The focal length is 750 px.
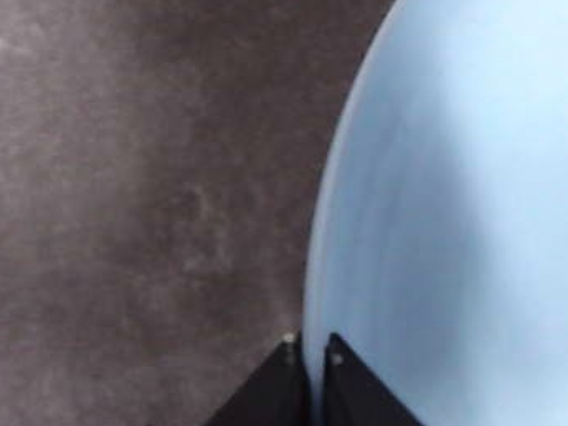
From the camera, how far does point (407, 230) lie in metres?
0.15

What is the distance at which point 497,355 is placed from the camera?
0.524 feet

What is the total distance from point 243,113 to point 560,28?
0.273 feet

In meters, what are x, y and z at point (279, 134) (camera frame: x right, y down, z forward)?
(-0.001, -0.021, 0.200)

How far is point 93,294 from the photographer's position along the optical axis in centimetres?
19.6

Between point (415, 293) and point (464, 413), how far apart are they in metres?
0.03

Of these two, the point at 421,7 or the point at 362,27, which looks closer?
the point at 421,7

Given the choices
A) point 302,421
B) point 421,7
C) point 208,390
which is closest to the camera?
point 302,421

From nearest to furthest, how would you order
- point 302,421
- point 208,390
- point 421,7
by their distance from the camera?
1. point 302,421
2. point 421,7
3. point 208,390

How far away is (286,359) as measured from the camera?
0.390ft

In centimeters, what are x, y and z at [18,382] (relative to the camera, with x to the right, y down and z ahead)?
(-6.7, 4.3, 19.3)

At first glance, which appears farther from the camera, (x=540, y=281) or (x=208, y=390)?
(x=208, y=390)

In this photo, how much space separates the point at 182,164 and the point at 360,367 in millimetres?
100

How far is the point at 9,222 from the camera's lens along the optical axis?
0.20 m

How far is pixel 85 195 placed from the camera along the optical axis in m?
0.20

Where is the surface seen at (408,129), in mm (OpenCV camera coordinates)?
(25, -17, 151)

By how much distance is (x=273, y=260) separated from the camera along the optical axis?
0.638 ft

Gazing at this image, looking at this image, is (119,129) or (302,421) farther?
(119,129)

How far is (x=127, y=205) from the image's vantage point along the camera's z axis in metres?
0.20

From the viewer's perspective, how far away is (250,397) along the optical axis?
0.348ft

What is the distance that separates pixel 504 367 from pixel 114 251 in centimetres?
10.1

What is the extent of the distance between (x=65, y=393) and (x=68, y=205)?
0.158ft

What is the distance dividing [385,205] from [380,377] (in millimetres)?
35
